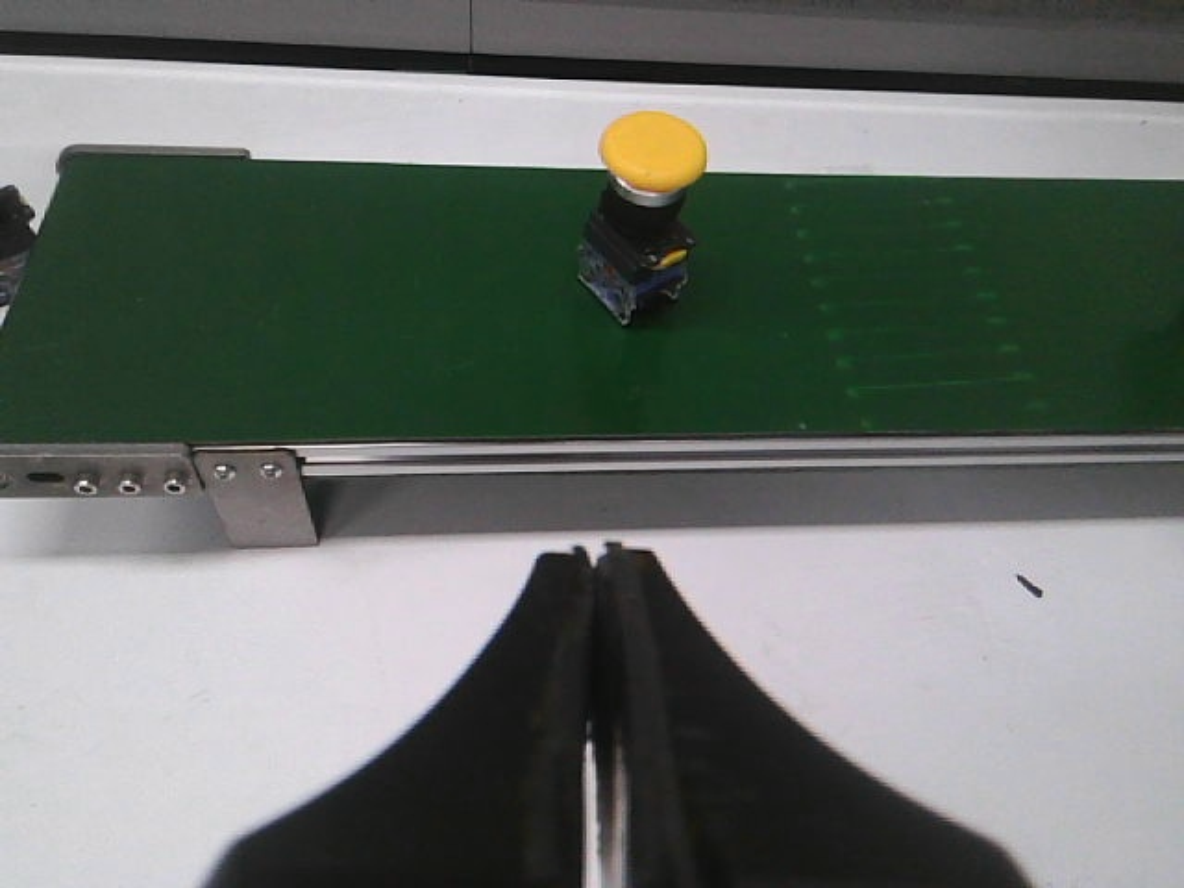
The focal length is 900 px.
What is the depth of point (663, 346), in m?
0.36
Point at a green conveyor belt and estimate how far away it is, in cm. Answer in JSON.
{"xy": [211, 300], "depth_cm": 34.9}
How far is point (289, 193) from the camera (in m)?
0.39
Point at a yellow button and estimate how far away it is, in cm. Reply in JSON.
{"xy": [652, 148], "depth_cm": 30.9}
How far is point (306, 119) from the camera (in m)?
0.52
